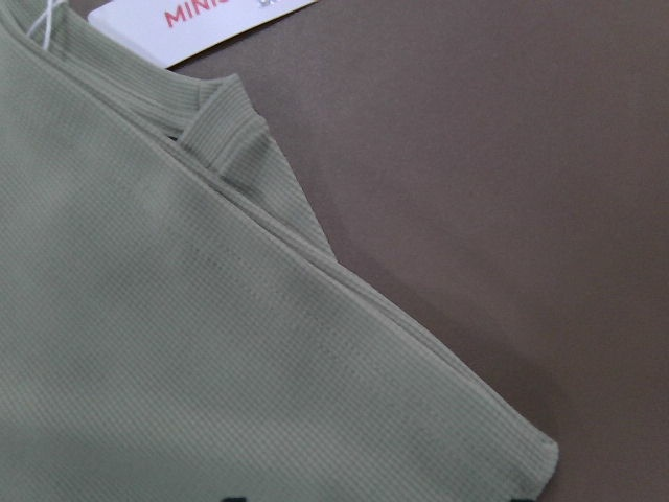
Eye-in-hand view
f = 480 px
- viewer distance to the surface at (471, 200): 178 mm.
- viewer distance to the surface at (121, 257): 189 mm.
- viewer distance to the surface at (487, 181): 179 mm.
